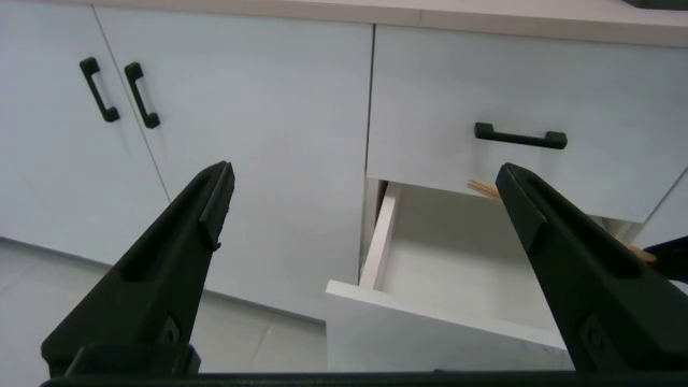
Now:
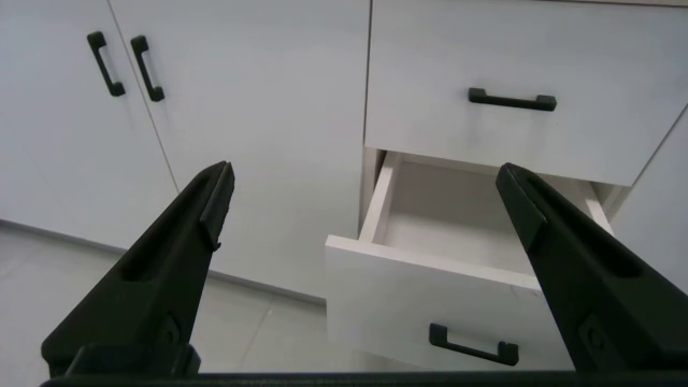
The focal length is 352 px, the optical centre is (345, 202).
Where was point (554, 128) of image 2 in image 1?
[564, 166]
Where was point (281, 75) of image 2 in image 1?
[280, 105]
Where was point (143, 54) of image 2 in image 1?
[137, 81]
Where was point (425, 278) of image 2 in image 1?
[429, 330]
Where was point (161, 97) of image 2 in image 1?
[157, 123]
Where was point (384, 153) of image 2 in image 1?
[386, 183]
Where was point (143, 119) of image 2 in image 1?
[138, 144]
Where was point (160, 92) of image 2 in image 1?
[155, 119]
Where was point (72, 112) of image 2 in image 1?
[66, 135]
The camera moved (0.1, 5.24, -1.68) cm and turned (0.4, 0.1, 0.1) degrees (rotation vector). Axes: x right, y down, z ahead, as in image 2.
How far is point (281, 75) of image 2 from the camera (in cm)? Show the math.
Match in image 1: (280, 105)
Lens distortion: small
With the camera's turn undone = (280, 105) rotated by (-0.4, -0.1, -0.1) degrees = (279, 108)
Disparity in y = 108 - 75 = 33 px
Pixels from centre = 108 - 202 = -94 px
Depth = (focal length · move down - pixels from centre · move ahead) / disparity = (352 · 5.24 - (-94) · (-1.68)) / 33 = (1844.48 - 157.92) / 33 = 1686.56 / 33 = 51.1 cm
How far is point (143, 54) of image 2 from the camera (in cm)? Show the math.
Match in image 1: (137, 81)
Lens distortion: small
With the camera's turn undone = (137, 81) rotated by (-0.4, -0.1, -0.1) degrees = (136, 84)
Disparity in y = 84 - 54 = 30 px
Pixels from centre = 84 - 202 = -118 px
Depth = (focal length · move down - pixels from centre · move ahead) / disparity = (352 · 5.24 - (-118) · (-1.68)) / 30 = (1844.48 - 198.24) / 30 = 1646.24 / 30 = 54.9 cm
